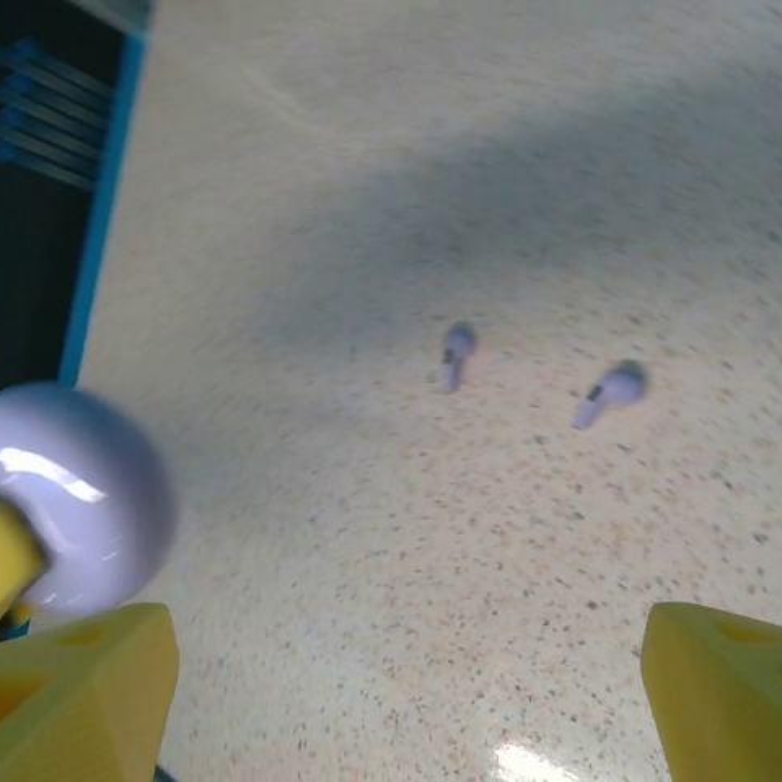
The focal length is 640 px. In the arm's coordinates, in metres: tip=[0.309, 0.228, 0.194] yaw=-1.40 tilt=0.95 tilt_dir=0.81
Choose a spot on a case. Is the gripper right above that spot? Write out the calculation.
Case: pixel (64, 494)
Spot straight below the gripper: (736, 587)
Error right in the picture ≈ -0.058 m
Error up in the picture ≈ 0.022 m
Picture right, in the arm's axes = (cos(yaw), sin(yaw)) = (cos(-1.40), sin(-1.40)) = (0.170, -0.985)
Picture up, in the arm's axes = (-sin(yaw), cos(yaw)) = (0.985, 0.170)
Move = error right * picture right + error up * picture up = -0.058 * (0.170, -0.985) + 0.022 * (0.985, 0.170) = (0.012, 0.061) m
Goal = tip + move = (0.309, 0.228) + (0.012, 0.061) = (0.321, 0.289) m
Length of the move = sqrt(0.012^2 + 0.061^2) = 0.062 m
Lined up (within 0.02 m)? 0.062 >= 0.02, so no
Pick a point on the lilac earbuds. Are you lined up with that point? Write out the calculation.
Lilac earbuds: pixel (453, 355)
Spot straight below the gripper: (736, 587)
Error right in the picture ≈ -0.113 m
Error up in the picture ≈ 0.110 m
Picture right, in the arm's axes = (cos(yaw), sin(yaw)) = (cos(-1.40), sin(-1.40)) = (0.170, -0.985)
Picture up, in the arm's axes = (-sin(yaw), cos(yaw)) = (0.985, 0.170)
Move = error right * picture right + error up * picture up = -0.113 * (0.170, -0.985) + 0.110 * (0.985, 0.170) = (0.089, 0.130) m
Goal = tip + move = (0.309, 0.228) + (0.089, 0.130) = (0.398, 0.358) m
Length of the move = sqrt(0.089^2 + 0.130^2) = 0.158 m
Lined up (within 0.02 m)? 0.158 >= 0.02, so no
